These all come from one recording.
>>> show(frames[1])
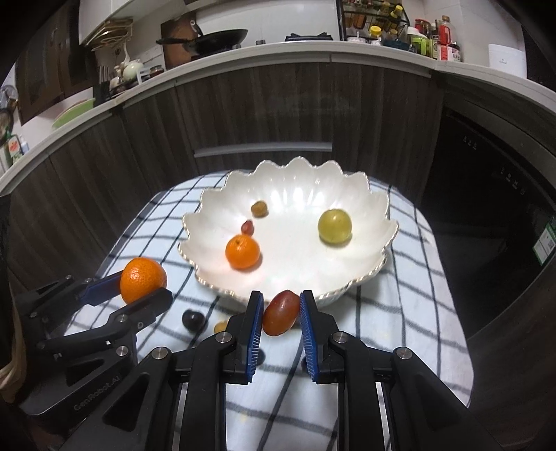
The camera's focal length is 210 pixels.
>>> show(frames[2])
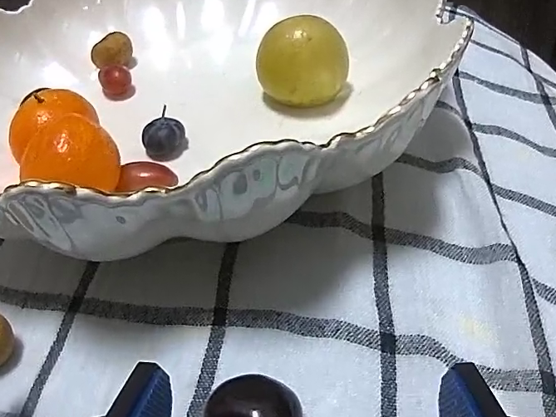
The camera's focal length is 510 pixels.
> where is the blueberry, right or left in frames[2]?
Left.
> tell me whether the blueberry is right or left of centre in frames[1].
Left.
